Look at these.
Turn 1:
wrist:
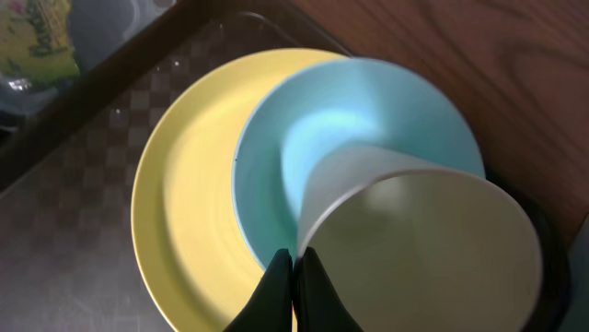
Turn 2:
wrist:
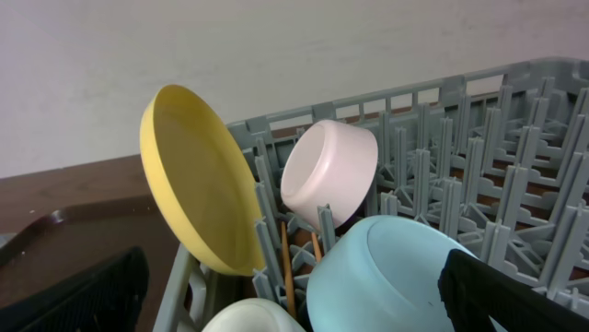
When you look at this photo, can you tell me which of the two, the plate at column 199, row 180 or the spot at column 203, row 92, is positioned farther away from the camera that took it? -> The spot at column 203, row 92
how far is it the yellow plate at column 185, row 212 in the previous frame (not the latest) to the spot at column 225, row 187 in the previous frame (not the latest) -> ~2.7 cm
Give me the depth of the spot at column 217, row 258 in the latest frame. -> ~20.3 cm
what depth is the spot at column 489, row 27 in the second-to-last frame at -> ~23.3 cm
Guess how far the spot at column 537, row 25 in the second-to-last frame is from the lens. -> ~23.7 cm
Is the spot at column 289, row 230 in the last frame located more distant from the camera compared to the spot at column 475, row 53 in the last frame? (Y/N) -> N
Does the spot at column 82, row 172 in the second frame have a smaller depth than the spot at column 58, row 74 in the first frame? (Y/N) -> N
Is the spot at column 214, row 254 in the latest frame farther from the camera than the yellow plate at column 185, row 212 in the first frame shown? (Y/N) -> Y
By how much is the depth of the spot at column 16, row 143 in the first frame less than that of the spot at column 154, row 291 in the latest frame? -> 13.8 cm
